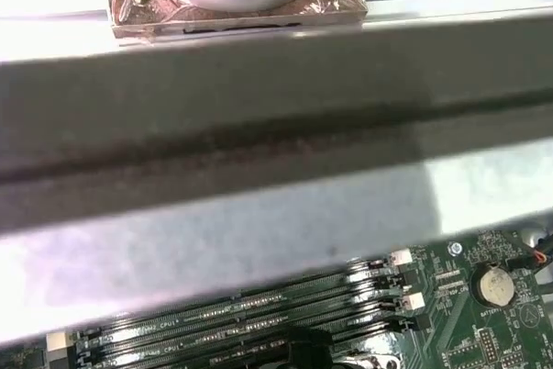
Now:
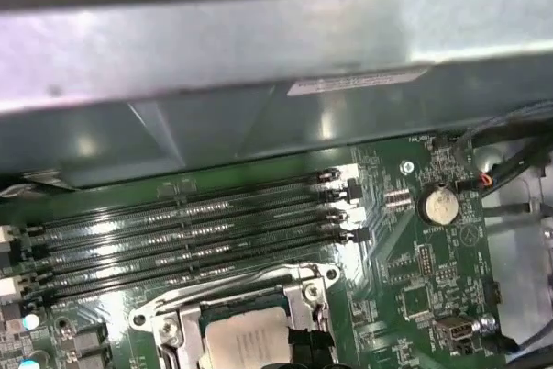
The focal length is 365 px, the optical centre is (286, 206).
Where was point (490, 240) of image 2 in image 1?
[551, 319]
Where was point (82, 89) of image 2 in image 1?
moved
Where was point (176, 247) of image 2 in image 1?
[231, 344]
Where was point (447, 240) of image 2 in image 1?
[507, 322]
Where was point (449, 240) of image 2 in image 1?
[509, 322]
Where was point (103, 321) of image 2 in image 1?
out of view
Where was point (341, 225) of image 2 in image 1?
[399, 312]
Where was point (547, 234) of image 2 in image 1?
out of view
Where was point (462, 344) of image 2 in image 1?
out of view
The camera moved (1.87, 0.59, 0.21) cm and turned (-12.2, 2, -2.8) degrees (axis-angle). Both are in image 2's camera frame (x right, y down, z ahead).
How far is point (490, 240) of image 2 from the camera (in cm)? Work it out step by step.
Match in image 1: (551, 319)
Lens distortion: small
Without the rotation = (551, 319) rotated by (12.2, -2, 2.8) degrees = (517, 248)
Shift in x = 517 - 490 = 27 px
Pixels from centre = 517 - 286 = 231 px
Depth = (focal length * move right - pixels from centre * move ahead) / shift = (365 * 1.87 - 231 * 0.21) / 27 = (682.55 - 48.51) / 27 = 634.04 / 27 = 23.5 cm
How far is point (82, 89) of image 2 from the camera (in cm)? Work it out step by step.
Match in image 1: it moved, so can't triangulate
Estimated depth ≈ 2.6 cm
